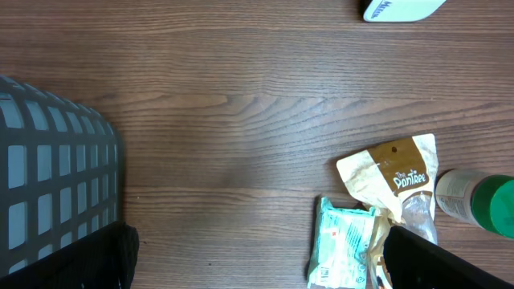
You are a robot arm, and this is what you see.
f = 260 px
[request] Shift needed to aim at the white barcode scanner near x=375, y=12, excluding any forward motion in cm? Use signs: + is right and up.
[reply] [14.5, 7.9]
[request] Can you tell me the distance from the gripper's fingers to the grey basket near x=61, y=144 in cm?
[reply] 18.4
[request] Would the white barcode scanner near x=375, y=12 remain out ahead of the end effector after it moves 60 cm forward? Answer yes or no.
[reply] No.
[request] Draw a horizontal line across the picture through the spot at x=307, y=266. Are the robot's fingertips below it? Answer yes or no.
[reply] No.
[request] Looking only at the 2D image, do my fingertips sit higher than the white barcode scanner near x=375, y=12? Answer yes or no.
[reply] No.
